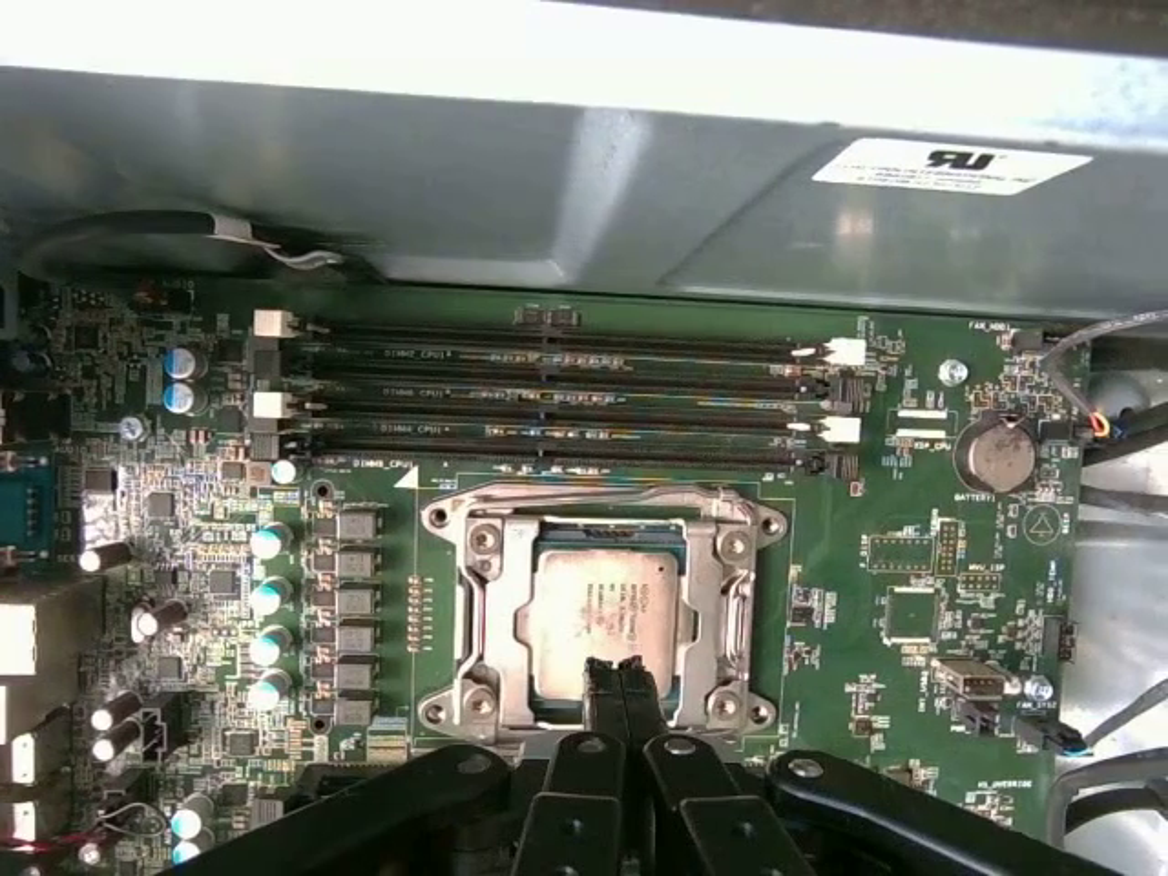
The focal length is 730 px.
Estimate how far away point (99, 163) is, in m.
0.120
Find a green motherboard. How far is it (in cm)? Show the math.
Location: (477, 491)
Edges: (96, 563), (1073, 552)
Span in the image = sqrt((1073 - 96)^2 + (563 - 552)^2) = 977 px
Actual span: about 28.0 cm
Distance = focal length * actual span / span in the image = 730 * 28.0 / 977 = 20.9 cm
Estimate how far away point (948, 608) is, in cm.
21.8
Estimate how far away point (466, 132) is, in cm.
10.5
